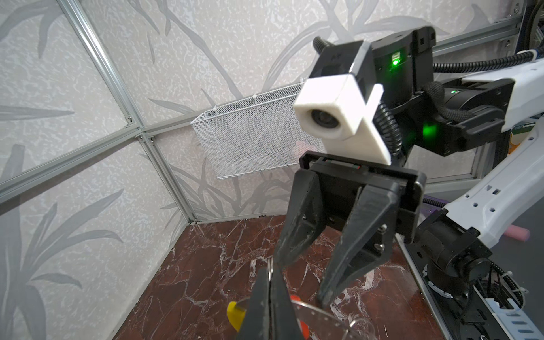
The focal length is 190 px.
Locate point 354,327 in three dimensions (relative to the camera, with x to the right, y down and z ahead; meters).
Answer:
(0.158, 0.278, 0.358)

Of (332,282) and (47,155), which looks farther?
(47,155)

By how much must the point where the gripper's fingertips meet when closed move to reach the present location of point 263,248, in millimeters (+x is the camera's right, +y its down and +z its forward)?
(-22, 171, 478)

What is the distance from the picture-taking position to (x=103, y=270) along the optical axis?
510mm

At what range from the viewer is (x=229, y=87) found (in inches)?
22.50

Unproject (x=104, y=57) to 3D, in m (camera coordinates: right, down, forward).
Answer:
(-0.491, -0.310, 0.561)

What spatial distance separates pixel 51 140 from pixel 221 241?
1.629 feet

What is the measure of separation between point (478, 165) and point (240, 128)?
711 millimetres

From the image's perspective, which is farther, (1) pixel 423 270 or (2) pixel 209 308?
(2) pixel 209 308

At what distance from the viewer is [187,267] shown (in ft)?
1.940

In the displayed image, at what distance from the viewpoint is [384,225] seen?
5.39 inches

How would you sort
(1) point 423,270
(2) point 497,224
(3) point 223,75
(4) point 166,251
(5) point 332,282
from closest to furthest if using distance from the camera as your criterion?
(5) point 332,282 → (2) point 497,224 → (1) point 423,270 → (3) point 223,75 → (4) point 166,251

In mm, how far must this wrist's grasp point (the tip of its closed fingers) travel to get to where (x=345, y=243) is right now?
57

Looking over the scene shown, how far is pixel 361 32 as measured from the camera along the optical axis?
1.526 feet

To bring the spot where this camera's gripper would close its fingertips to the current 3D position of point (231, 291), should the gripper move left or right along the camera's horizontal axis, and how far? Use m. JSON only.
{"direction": "left", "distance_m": 0.100}

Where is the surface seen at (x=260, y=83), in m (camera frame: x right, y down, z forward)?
(-0.031, -0.234, 0.553)

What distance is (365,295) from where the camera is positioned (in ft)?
1.302

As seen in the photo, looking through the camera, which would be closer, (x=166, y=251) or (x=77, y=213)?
(x=77, y=213)

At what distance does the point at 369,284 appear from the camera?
1.352 feet

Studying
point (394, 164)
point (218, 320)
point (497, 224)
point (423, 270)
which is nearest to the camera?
point (394, 164)

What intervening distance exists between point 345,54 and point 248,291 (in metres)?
0.512

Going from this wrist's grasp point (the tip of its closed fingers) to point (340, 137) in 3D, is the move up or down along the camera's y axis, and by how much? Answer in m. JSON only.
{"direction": "up", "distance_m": 0.069}

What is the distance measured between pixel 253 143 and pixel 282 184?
0.191m

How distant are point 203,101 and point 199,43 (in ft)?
0.483

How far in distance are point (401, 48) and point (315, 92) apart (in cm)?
11.3

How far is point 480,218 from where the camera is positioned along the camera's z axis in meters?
0.286

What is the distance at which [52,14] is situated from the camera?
0.483 meters
